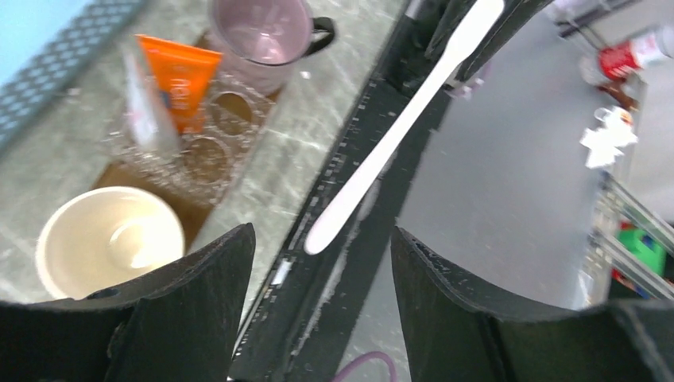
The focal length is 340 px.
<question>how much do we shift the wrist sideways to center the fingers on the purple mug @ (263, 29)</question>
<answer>Around 3.0 inches left.</answer>
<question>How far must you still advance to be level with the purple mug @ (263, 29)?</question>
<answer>The purple mug @ (263, 29): 11.5 inches.</answer>
